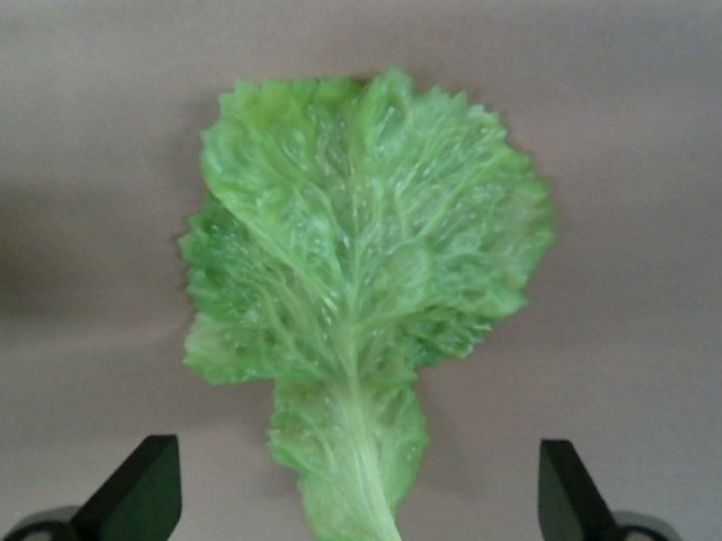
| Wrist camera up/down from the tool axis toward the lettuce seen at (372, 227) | Up |
